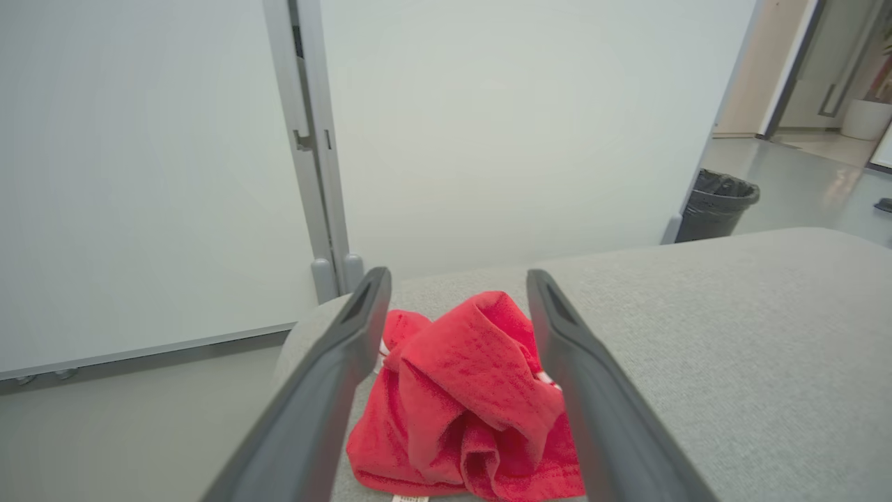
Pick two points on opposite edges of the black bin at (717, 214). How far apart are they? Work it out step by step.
True span ≈ 14.8 cm
Endpoints: (687, 203), (737, 221)
Span in the image = √((737 − 687)² + (221 − 203)²) = 53 px
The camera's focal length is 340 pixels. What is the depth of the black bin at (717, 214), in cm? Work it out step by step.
Depth = focal length × true span ÷ span in the image = 340 × 14.8 ÷ 53 = 94.9 cm
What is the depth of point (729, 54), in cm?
81.7
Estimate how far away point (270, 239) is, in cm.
68.8
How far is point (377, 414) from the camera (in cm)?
25.4
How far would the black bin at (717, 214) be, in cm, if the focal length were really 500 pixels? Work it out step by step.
Depth = focal length × true span ÷ span in the image = 500 × 14.8 ÷ 53 = 139.6 cm
